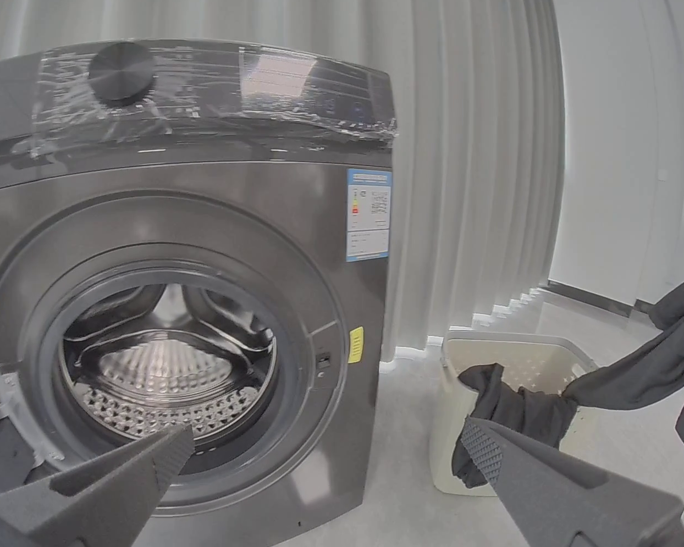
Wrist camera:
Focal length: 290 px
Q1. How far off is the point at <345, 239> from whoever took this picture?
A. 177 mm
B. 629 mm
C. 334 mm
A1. C.

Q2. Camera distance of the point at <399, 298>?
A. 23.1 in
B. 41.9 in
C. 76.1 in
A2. B.

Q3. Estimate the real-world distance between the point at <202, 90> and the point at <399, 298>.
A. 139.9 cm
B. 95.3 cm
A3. B.

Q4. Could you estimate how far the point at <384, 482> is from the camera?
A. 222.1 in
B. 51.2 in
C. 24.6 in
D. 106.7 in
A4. C.

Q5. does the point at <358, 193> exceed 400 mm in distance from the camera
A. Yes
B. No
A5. B.

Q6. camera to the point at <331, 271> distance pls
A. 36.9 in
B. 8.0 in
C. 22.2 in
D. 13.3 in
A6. D.

